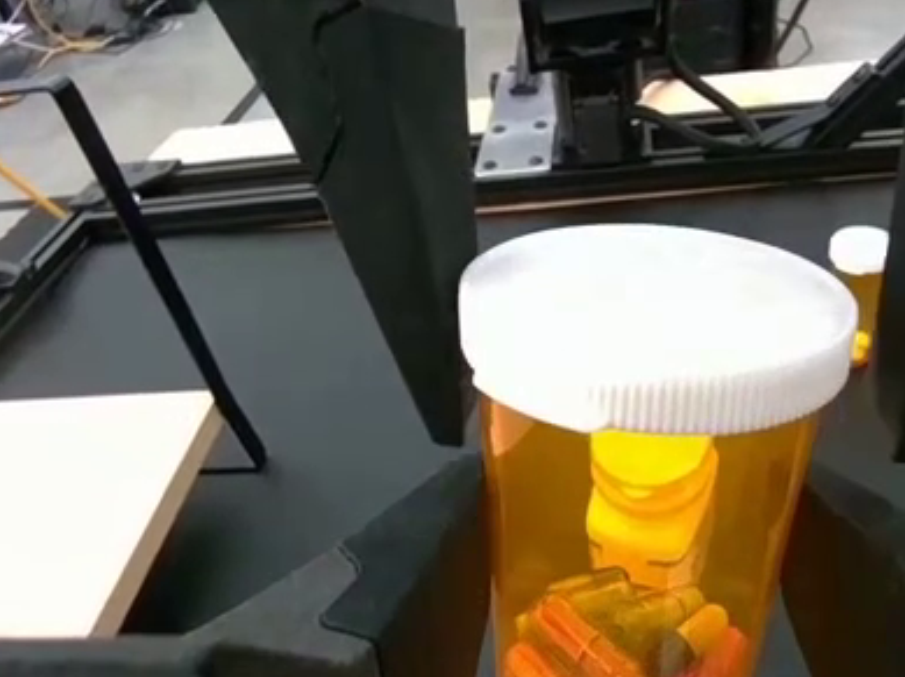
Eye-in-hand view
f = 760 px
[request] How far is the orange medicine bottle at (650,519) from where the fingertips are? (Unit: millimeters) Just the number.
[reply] 30
